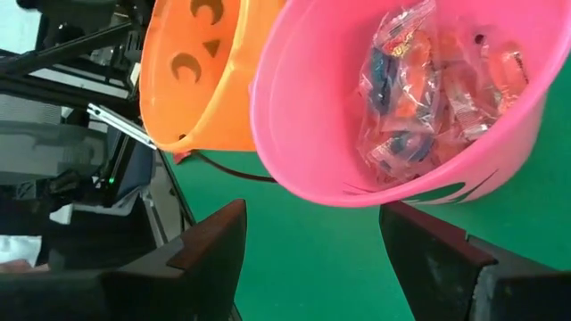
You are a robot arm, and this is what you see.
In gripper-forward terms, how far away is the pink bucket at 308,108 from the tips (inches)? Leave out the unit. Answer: 3.1
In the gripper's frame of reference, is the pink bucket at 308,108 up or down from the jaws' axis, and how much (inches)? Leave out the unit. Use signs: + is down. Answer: -1.0
